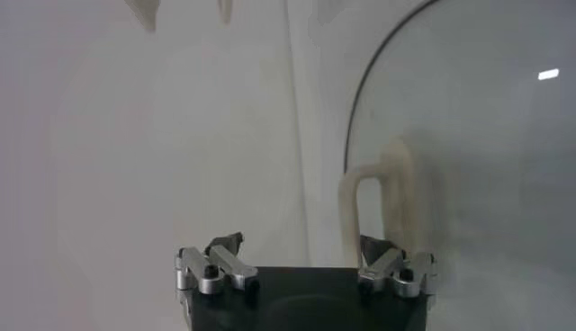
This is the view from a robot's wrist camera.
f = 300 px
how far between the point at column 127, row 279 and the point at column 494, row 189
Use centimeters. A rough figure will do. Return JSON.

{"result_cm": 52}

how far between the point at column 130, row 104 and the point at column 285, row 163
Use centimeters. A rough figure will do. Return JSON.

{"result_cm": 27}

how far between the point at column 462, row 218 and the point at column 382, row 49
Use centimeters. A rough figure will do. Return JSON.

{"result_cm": 15}

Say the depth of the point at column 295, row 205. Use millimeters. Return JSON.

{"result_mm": 535}

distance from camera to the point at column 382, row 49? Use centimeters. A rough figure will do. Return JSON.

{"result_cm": 25}

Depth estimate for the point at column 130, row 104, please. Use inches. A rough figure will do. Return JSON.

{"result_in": 18}

